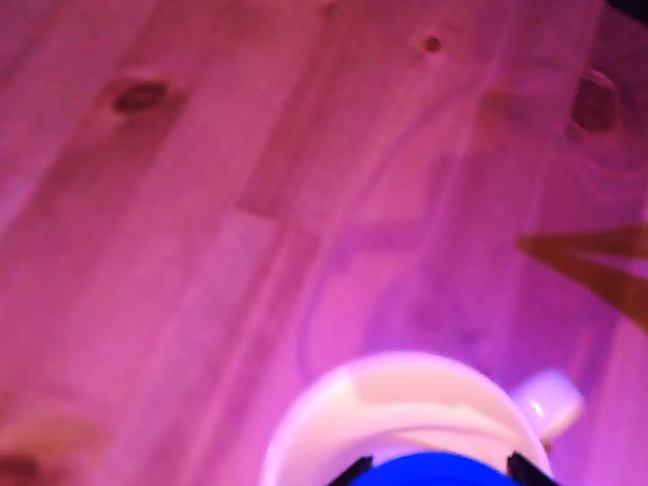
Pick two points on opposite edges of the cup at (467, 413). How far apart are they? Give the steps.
Real size ~ 9.8 cm
Edge pixels: (265, 456), (577, 390)
Size in the image = sqrt((577 - 265)**2 + (456 - 390)**2) = 319 px
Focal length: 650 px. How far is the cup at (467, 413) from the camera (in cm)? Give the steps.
Distance from the camera = focal length * real size / size in the image = 650 * 9.8 / 319 = 20.0 cm
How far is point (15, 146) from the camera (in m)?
0.319
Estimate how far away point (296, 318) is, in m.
0.286
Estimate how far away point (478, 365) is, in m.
0.277
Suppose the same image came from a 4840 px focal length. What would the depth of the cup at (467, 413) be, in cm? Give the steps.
Distance from the camera = focal length * real size / size in the image = 4840 * 9.8 / 319 = 148.7 cm
